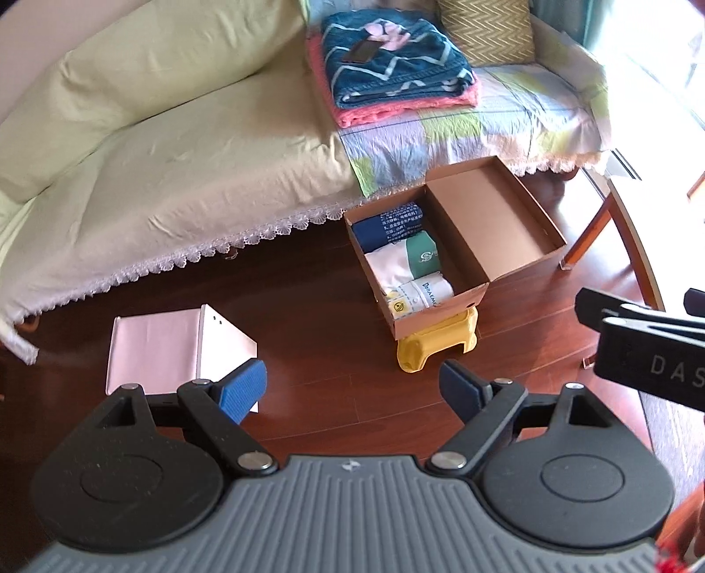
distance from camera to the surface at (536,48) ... 0.751 meters
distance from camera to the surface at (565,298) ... 0.850 meters
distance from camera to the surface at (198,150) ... 0.730 meters
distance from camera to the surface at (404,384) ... 0.813 meters
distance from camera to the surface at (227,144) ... 0.721 meters
